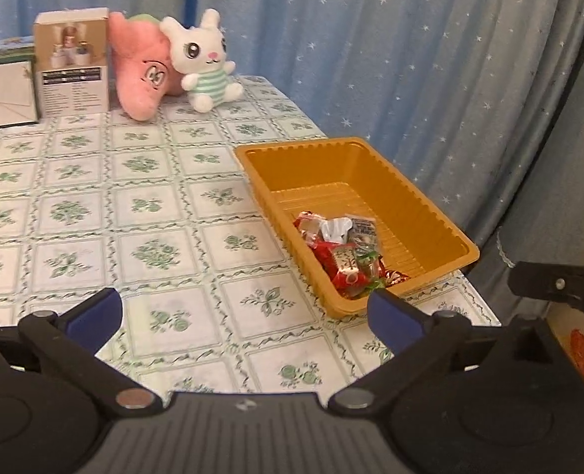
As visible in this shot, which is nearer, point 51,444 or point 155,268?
point 51,444

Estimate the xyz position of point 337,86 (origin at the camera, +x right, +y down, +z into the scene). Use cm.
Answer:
(13.6, -41.9, 99.0)

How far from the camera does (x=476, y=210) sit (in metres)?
1.329

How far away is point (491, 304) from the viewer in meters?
1.273

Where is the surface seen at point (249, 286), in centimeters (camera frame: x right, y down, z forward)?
(-4.5, 5.3, 39.6)

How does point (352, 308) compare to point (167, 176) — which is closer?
point (352, 308)

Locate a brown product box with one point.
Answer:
(72, 62)

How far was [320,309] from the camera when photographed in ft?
1.299

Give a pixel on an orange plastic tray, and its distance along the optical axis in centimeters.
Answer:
[415, 195], 48.0 centimeters

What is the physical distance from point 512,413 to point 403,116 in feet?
3.847

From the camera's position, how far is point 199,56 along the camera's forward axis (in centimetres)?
59.3

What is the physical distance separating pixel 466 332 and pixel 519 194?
1.388 metres

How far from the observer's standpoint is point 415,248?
0.481 meters

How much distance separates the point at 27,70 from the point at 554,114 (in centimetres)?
146.0

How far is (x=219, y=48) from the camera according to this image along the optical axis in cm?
61.4

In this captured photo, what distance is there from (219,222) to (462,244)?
0.988ft

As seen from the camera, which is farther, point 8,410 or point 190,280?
point 190,280

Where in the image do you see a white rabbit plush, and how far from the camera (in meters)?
(205,60), 0.603 meters

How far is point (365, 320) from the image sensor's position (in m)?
0.396

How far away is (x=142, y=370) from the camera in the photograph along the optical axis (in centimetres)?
29.8

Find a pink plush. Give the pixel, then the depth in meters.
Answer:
[141, 72], 0.586 meters
